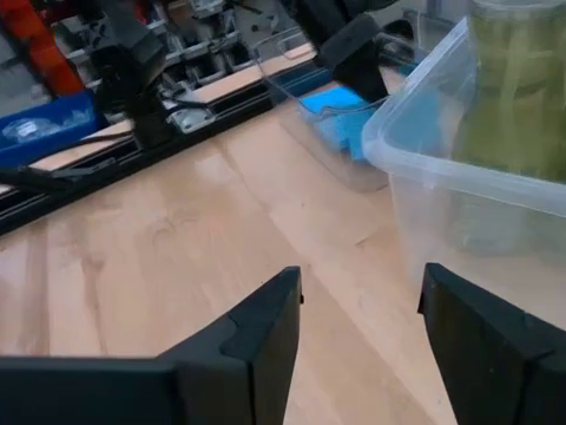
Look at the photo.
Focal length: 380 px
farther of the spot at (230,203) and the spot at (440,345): The spot at (230,203)
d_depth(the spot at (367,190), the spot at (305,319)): 9 cm
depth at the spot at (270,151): 51 cm
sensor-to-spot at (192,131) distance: 56 cm
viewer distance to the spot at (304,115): 53 cm
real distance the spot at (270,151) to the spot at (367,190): 16 cm
